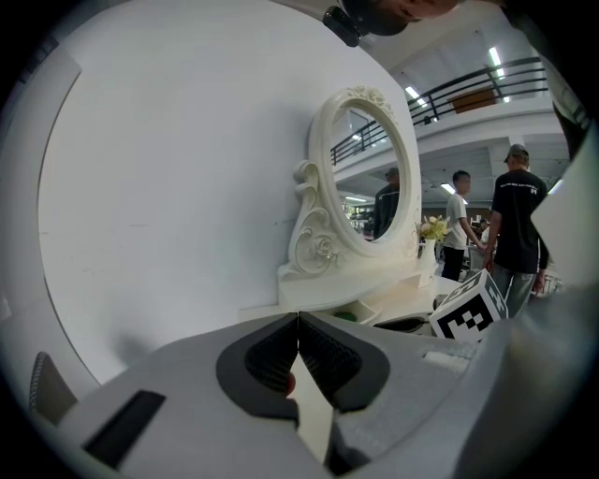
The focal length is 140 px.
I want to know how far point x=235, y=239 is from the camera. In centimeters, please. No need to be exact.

36cm

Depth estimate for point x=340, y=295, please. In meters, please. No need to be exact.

0.30m

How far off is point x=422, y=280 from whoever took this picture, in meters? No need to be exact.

0.47m

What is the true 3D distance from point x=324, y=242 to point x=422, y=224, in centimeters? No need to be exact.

65cm

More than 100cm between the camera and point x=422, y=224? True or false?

false

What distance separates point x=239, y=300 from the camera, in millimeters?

372mm

